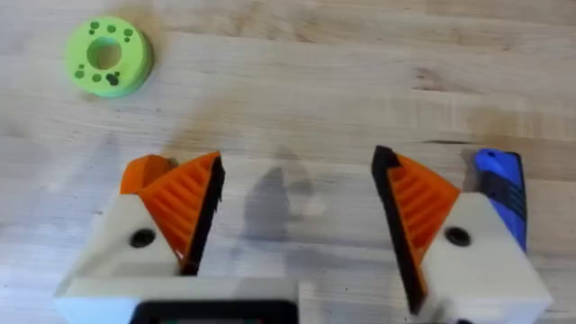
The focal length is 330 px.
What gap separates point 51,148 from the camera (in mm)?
363

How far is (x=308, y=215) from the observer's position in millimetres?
357

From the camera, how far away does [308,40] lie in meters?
0.38

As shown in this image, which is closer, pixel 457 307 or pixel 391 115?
pixel 457 307

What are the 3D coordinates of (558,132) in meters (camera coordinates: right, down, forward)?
(0.300, -0.028, 0.371)

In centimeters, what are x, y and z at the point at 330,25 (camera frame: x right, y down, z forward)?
(4.5, -15.4, 38.5)

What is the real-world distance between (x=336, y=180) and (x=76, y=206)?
0.28 m

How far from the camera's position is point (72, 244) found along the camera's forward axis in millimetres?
350

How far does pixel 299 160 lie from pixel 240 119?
0.08 m

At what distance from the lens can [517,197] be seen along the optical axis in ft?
1.06

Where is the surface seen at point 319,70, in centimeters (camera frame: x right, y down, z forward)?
(3.2, -9.9, 37.8)

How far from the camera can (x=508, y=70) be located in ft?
1.25

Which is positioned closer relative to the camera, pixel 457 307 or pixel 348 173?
pixel 457 307

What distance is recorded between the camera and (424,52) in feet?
1.25

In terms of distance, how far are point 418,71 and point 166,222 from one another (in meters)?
0.33

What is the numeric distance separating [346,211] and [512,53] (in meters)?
0.27

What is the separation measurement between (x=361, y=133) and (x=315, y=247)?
13.4 cm

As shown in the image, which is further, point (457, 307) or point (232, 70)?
point (232, 70)

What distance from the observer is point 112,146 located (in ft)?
1.19

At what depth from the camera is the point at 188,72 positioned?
0.38 m

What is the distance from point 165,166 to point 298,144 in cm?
14.1
